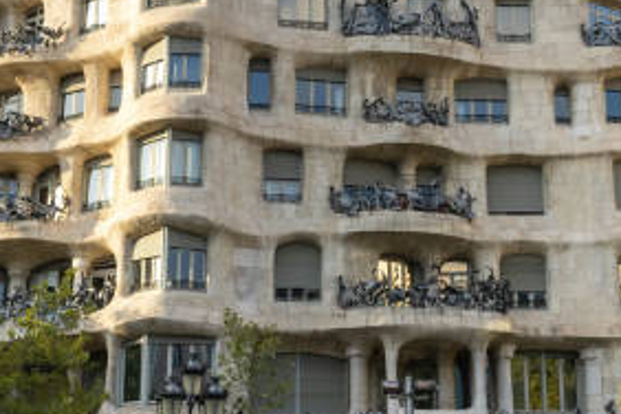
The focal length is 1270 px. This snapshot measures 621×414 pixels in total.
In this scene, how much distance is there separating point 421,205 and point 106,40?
12.1 meters

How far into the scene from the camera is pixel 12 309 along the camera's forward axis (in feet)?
135

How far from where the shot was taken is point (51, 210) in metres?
42.5

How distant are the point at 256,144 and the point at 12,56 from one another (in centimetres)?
936

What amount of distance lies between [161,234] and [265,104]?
6062mm

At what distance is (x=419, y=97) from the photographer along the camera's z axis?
44472 millimetres

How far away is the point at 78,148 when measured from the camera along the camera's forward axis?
42927mm

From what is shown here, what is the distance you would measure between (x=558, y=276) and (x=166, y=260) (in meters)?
13.2

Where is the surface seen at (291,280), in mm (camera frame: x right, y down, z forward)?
(-598, 2383, 41482)

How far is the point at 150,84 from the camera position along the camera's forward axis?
137ft

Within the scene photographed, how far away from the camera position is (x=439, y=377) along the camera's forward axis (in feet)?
137

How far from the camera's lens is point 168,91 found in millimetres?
40735

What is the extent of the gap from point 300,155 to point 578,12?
37.2 feet

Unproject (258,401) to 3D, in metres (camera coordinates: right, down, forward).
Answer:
(-1.46, 5.55, 36.70)

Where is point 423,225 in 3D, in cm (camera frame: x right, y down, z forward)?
(364, 60, 4077)

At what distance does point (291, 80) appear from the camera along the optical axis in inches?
1686

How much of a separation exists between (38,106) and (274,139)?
29.0 feet

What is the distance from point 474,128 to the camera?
43.8 m
